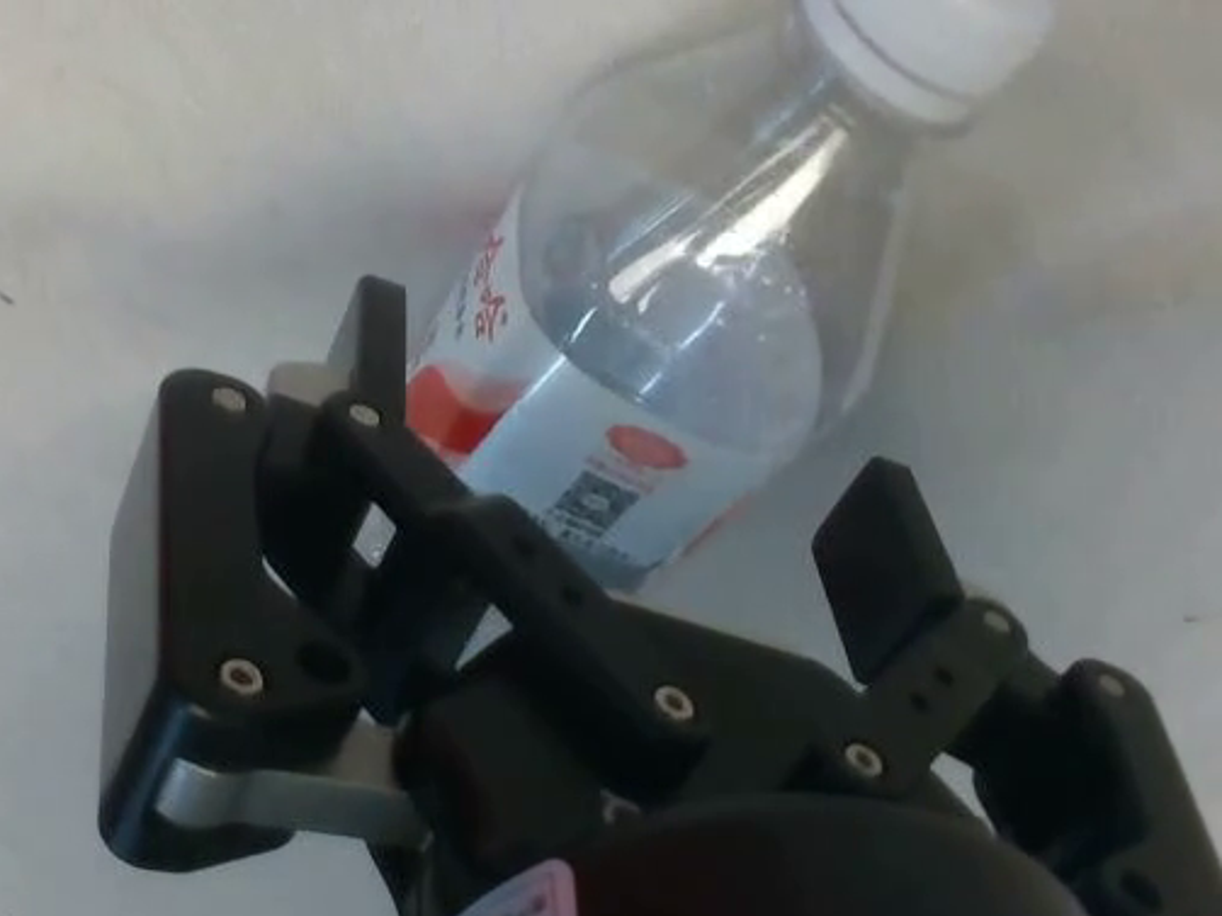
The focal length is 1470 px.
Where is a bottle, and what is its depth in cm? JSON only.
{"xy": [688, 341], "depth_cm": 22.9}
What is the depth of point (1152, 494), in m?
0.324
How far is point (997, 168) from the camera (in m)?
0.265
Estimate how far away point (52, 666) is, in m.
0.437
